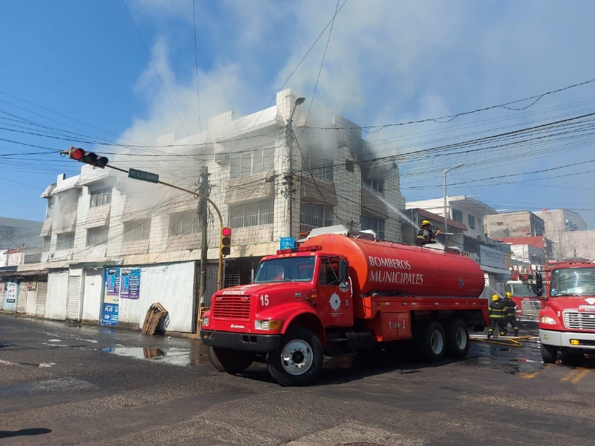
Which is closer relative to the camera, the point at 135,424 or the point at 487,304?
the point at 135,424

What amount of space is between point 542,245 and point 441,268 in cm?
4831

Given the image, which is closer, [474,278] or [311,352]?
[311,352]

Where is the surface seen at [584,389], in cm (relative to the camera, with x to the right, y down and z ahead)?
(492, 285, 749)

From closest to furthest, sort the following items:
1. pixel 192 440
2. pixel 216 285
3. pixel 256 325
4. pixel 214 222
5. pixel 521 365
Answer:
pixel 192 440
pixel 256 325
pixel 521 365
pixel 216 285
pixel 214 222

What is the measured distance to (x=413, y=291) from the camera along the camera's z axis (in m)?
10.4

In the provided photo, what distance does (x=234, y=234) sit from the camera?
866 inches

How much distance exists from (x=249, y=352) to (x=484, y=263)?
95.8ft

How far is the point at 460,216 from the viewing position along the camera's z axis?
39.9 meters

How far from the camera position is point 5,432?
464 cm

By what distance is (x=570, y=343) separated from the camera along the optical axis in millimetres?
9510

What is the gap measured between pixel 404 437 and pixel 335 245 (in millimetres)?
5467

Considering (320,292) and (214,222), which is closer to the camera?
(320,292)

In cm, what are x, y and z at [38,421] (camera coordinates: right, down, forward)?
(-298, 228, 507)

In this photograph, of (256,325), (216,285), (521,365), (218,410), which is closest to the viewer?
(218,410)

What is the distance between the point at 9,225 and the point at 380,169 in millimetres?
47721

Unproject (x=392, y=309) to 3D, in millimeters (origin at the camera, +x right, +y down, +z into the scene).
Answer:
(2081, 1893, 9619)

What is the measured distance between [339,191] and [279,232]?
15.0ft

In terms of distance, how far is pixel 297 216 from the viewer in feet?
66.0

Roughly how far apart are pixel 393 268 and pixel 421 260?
145cm

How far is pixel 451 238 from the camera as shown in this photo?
34.1m

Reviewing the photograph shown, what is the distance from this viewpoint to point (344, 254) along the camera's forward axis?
9644mm

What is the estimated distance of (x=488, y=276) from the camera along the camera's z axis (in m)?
29.6
